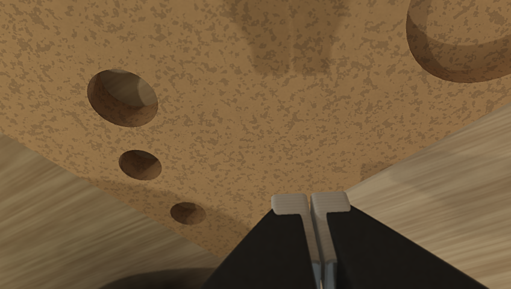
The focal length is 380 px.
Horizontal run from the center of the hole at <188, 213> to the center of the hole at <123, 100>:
5.4 centimeters
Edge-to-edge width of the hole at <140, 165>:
1.5 centimeters
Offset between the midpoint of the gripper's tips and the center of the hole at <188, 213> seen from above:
5.4 centimeters
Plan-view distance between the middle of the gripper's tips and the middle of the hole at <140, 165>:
5.5 centimeters
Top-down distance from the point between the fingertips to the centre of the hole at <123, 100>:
5.6 centimeters
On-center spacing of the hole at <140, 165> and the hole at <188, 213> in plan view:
2.9 centimeters
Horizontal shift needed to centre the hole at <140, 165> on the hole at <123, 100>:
2.7 centimeters
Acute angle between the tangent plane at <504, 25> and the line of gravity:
90°
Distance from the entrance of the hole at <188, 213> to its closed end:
0.8 centimeters
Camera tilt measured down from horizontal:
49°
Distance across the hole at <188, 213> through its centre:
1.4 centimeters
